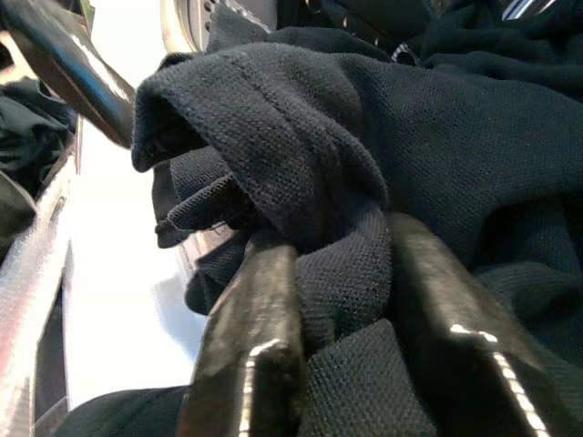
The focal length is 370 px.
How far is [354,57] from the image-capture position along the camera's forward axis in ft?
0.33

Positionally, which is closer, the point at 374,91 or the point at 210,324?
the point at 210,324

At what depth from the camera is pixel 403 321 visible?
0.06 metres

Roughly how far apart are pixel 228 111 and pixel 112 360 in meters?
0.14

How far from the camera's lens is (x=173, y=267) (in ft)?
0.59

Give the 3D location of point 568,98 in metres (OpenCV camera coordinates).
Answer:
(0.080, -0.034, 0.105)

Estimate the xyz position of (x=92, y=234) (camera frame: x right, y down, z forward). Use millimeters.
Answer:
(-108, 10, 202)

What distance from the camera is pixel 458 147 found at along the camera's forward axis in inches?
3.66

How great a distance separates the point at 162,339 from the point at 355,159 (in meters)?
0.13

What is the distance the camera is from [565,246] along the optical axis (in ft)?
0.30

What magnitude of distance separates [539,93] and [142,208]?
0.18 metres

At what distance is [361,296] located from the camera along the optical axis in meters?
0.06

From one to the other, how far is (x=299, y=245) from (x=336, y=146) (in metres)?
0.02

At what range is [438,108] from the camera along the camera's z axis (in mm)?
96

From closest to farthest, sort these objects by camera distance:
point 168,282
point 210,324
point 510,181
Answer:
point 210,324, point 510,181, point 168,282

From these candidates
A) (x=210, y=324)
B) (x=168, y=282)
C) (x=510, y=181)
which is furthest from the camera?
(x=168, y=282)

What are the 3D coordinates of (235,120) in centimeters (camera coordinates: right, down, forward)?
(-0.9, -1.7, 6.5)

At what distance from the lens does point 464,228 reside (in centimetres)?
8.8

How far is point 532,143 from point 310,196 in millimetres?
64

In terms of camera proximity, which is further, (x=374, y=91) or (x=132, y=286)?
(x=132, y=286)

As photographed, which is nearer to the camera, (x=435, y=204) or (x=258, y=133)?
(x=258, y=133)

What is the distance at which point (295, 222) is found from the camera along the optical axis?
7.3cm
